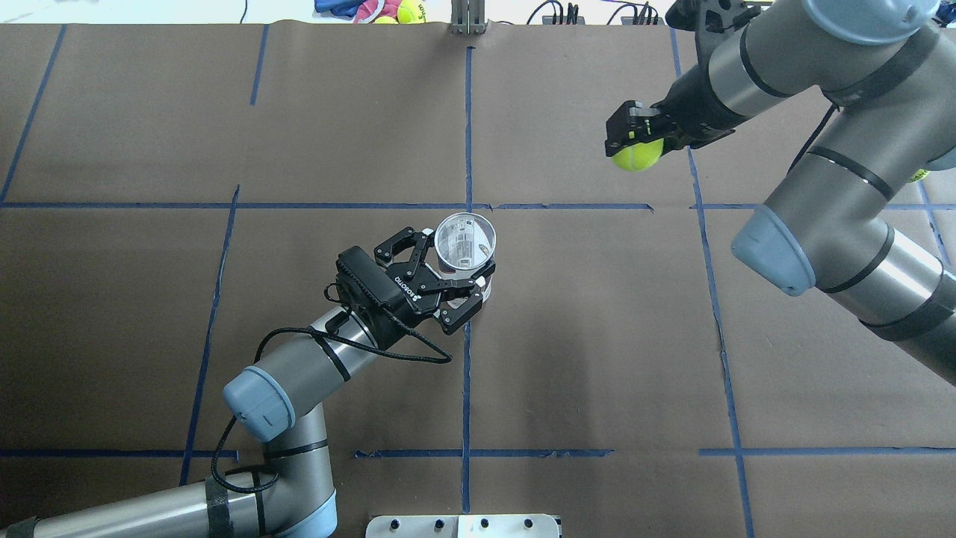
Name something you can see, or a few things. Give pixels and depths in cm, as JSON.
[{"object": "black cable connectors", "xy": [570, 16], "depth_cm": 111.5}, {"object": "blue cloth", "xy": [340, 9], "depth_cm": 117.8}, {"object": "pink cloth", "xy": [390, 7], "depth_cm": 115.4}, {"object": "spare tennis balls on desk", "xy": [409, 11], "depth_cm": 111.3}, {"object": "aluminium frame post", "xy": [467, 16], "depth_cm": 99.1}]
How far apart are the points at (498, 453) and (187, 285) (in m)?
0.56
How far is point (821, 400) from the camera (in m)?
0.79
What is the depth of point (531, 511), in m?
0.73
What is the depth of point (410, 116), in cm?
95.8
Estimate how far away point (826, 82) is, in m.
0.41
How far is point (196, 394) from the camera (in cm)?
78.2
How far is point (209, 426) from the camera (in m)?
0.76
